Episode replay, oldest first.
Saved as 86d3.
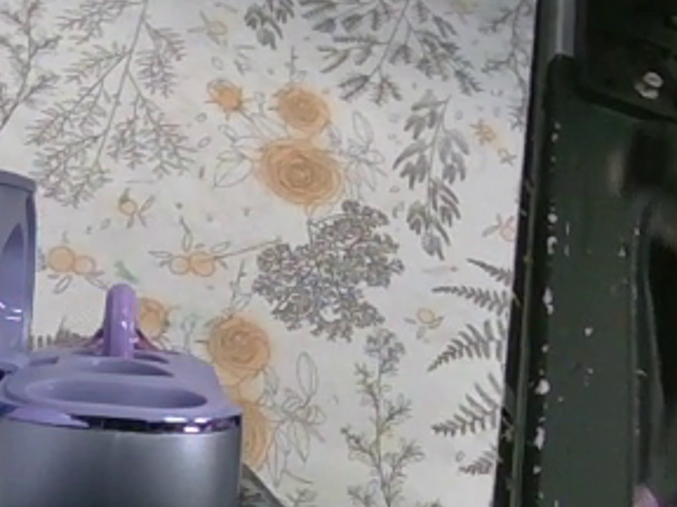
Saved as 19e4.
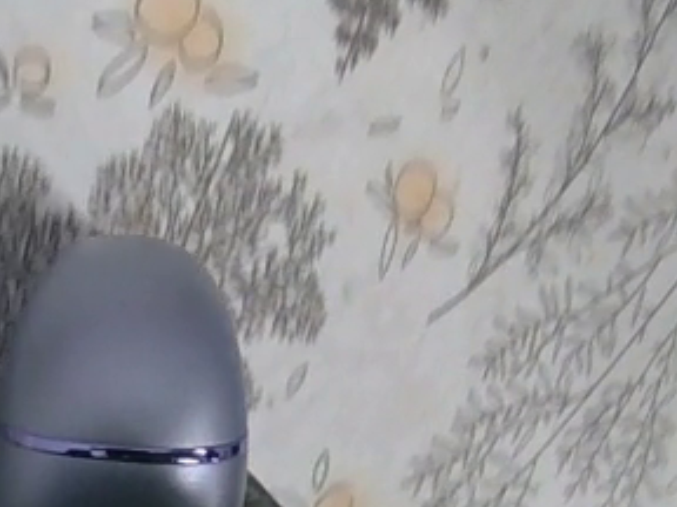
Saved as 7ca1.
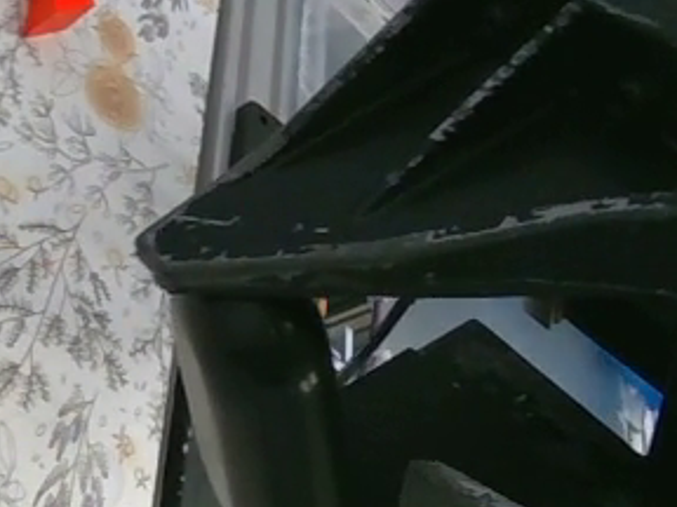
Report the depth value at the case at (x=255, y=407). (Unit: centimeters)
I'd estimate 17.1 cm.

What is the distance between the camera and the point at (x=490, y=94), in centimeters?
Estimated at 17.1 cm.

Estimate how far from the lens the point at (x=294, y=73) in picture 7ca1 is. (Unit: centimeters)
69.0 cm, roughly.

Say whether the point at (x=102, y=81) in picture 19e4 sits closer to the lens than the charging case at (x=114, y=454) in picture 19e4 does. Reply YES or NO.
NO

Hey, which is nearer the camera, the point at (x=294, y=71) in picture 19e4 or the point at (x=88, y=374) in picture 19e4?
the point at (x=88, y=374) in picture 19e4

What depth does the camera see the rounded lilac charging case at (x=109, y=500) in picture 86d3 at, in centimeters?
9.4 cm or so.

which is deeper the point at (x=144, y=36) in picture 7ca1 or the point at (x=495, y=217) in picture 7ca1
I think the point at (x=144, y=36) in picture 7ca1.

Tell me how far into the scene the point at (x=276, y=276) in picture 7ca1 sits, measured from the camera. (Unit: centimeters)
The depth is 16.3 cm.

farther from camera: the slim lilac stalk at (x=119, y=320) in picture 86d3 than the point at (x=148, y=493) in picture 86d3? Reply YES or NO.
YES

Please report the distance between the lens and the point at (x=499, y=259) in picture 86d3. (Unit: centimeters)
Somewhere near 49.8 cm.

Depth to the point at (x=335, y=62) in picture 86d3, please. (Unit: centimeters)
Close to 54.4 cm.

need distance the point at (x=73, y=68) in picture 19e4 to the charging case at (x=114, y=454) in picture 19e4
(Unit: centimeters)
I'd say 7.2 cm.

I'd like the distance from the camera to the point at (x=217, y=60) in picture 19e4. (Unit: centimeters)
Estimated at 16.1 cm.

